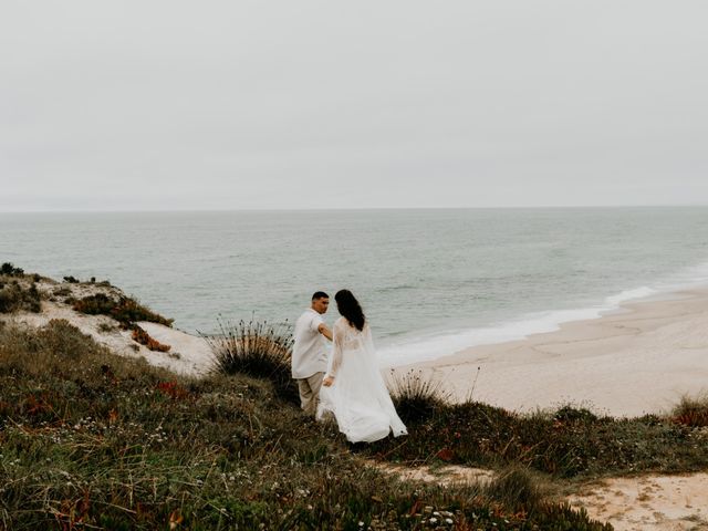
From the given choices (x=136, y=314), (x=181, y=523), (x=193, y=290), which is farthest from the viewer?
(x=193, y=290)

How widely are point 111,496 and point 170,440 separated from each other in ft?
5.92

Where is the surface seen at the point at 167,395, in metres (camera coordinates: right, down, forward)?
(-2.41, 1.68, 7.62)

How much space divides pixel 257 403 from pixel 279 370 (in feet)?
8.61

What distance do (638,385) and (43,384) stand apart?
13.5m

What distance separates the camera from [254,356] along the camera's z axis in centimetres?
1131

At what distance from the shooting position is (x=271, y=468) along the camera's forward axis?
5.43 m

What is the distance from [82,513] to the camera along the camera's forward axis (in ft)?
12.6

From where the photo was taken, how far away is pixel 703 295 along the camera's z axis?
3441 centimetres

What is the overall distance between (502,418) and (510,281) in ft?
123

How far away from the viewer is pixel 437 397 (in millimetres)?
10258

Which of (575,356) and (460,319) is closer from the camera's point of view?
(575,356)

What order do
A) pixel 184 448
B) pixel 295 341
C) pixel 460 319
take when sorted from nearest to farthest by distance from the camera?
pixel 184 448 → pixel 295 341 → pixel 460 319

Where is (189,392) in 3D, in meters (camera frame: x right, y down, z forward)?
(-2.40, 1.85, 8.62)

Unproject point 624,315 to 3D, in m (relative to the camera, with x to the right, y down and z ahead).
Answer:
(13.28, 2.47, 28.97)

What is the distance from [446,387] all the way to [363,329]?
813cm

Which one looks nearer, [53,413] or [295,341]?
[53,413]

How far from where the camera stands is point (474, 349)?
74.6ft

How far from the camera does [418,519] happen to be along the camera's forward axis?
4066 mm

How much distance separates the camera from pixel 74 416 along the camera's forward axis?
6.28m

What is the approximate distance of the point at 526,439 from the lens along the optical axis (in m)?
7.73

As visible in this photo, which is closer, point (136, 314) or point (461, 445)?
point (461, 445)

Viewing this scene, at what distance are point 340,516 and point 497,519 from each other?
3.81ft
